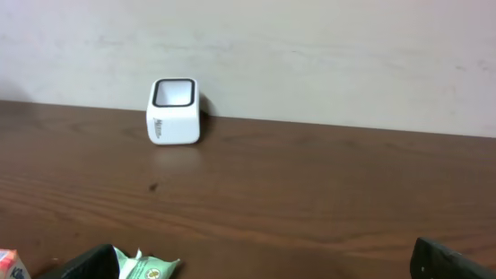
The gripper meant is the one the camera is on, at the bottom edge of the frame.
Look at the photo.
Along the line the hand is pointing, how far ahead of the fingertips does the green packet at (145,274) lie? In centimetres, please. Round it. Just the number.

12

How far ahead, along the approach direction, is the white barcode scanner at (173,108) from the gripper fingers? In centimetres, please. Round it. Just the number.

41

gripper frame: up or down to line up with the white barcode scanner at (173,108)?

down

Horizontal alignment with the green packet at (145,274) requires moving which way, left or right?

left

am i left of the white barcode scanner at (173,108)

No

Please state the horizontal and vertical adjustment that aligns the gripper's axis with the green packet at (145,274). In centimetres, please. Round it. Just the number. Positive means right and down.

-10, 13

